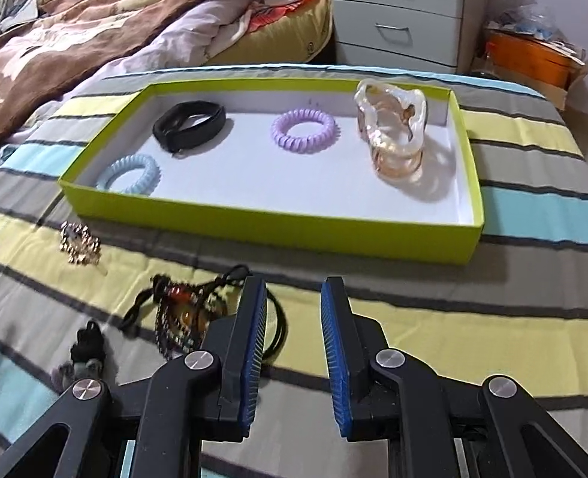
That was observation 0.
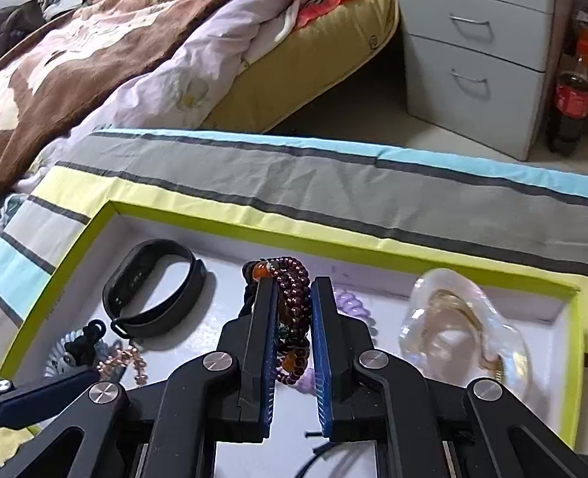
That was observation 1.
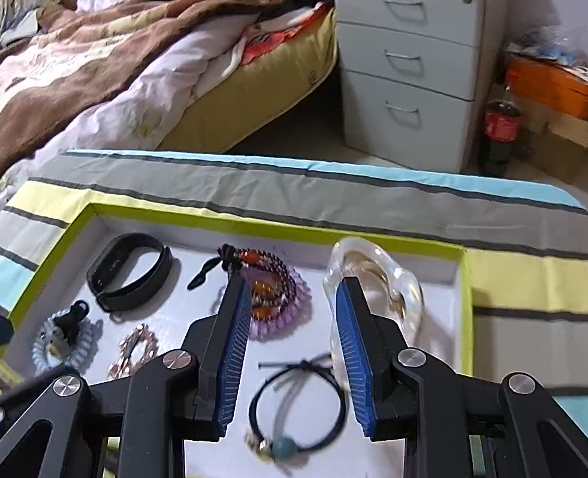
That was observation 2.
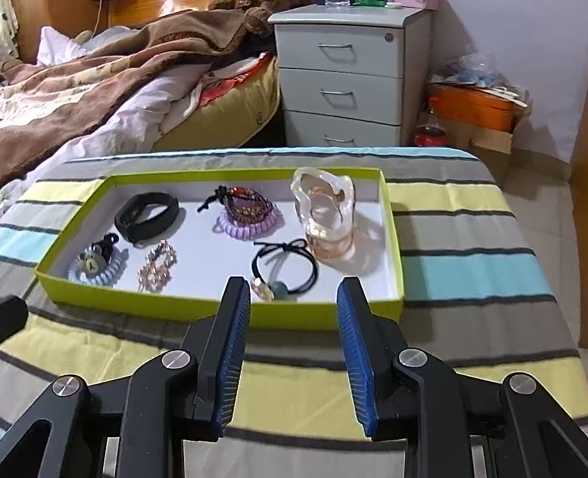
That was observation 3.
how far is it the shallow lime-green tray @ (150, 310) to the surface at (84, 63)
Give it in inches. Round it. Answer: Roughly 54 inches
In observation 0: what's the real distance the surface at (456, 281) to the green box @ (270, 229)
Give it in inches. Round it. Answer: Roughly 4 inches
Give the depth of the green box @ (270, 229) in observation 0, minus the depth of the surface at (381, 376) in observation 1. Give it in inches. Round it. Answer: 5 inches
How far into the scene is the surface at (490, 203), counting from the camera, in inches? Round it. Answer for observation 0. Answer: Roughly 9 inches
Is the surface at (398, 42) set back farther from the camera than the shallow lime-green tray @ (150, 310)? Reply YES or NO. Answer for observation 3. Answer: YES
